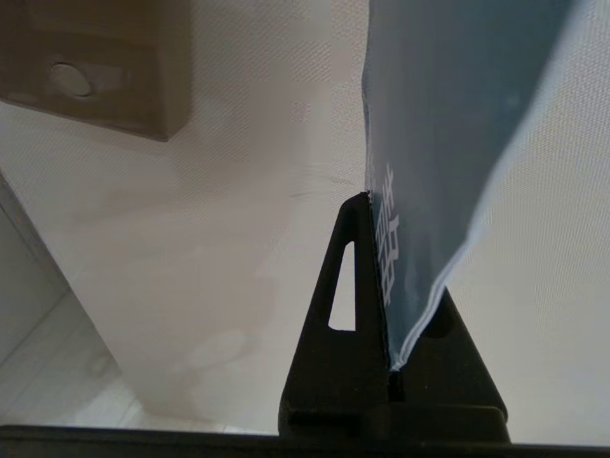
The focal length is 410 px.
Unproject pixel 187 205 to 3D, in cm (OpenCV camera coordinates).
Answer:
(-6.8, -1.4, 24.3)

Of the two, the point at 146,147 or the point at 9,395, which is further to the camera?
the point at 9,395

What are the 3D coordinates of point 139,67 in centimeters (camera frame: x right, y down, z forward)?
(-5.8, -5.7, 14.8)

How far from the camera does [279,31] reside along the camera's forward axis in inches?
5.82

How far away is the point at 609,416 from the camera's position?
1.299 feet

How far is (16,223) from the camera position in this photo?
0.73m

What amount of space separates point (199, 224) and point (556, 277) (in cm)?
21.2

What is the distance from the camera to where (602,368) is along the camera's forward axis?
0.30m

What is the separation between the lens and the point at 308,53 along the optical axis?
0.497 ft

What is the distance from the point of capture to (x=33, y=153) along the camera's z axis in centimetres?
22.8

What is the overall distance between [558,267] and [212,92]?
0.646 ft

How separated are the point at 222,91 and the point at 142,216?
0.12 m

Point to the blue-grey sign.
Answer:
(433, 127)

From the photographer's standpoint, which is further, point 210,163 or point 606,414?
point 606,414

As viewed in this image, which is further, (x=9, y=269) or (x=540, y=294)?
(x=9, y=269)

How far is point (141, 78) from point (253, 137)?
5.4 centimetres

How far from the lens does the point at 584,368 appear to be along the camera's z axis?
1.014 feet

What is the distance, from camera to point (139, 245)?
0.29 meters
